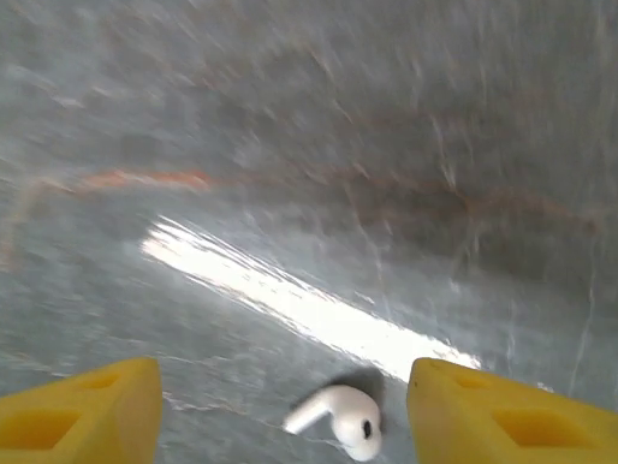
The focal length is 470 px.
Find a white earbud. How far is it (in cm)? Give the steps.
Pixel: (356, 416)
Edges: (303, 403), (380, 434)
Size in the image = √((380 - 303)² + (434 - 403)²) = 83 px
Actual size ≈ 2.5 cm
Distance = focal length × actual size / size in the image = 470 × 2.5 / 83 = 14.2 cm
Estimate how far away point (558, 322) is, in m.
0.125
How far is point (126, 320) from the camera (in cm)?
17.5
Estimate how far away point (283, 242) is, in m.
0.149
